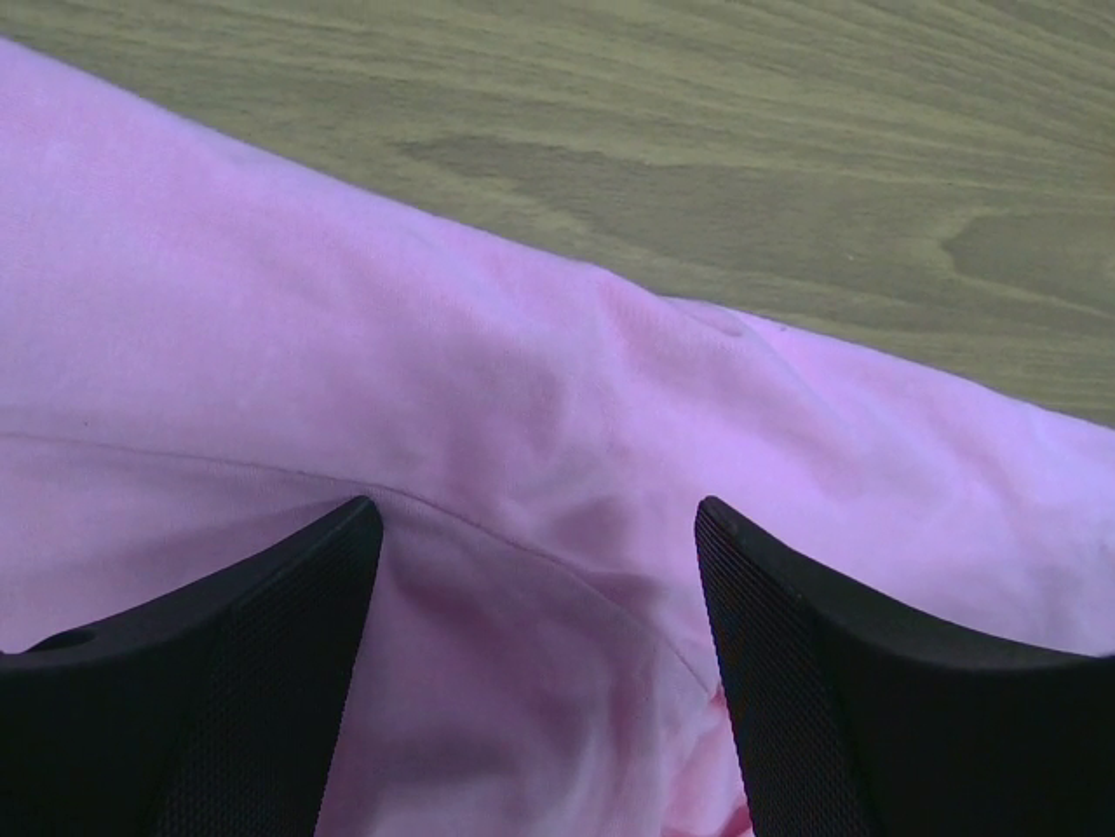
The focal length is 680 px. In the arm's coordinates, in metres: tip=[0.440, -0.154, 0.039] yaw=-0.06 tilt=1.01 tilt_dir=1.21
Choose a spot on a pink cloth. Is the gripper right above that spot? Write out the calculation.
Pink cloth: pixel (523, 401)
Where the gripper would land: (517, 510)
Offset right in the image ≈ 0.000 m
Offset up in the image ≈ 0.025 m
Image right, in the arm's axes = (cos(yaw), sin(yaw)) = (cos(-0.06), sin(-0.06)) = (0.998, -0.060)
Image up, in the arm's axes = (-sin(yaw), cos(yaw)) = (0.060, 0.998)
Move = offset right × image right + offset up × image up = 0.000 × (0.998, -0.060) + 0.025 × (0.060, 0.998) = (0.002, 0.025) m
Goal = tip + move = (0.440, -0.154) + (0.002, 0.025) = (0.442, -0.129) m
Length of the move = √(0.002² + 0.025²) = 0.025 m
Lined up (within 0.02 m)? 0.025 ≥ 0.02, so no
